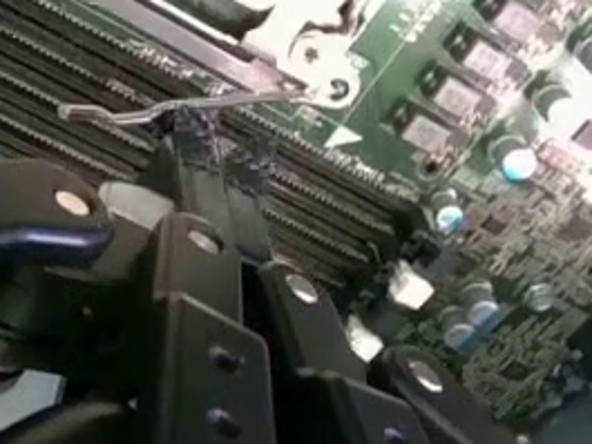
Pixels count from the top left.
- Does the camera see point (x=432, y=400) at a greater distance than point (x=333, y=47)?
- no
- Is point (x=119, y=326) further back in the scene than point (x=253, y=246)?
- no
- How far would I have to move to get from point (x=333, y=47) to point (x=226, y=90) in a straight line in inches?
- Just about 1.0 inches.
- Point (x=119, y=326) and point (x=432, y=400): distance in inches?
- They're about 1.6 inches apart.
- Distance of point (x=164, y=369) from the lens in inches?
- Maybe 3.4 inches.
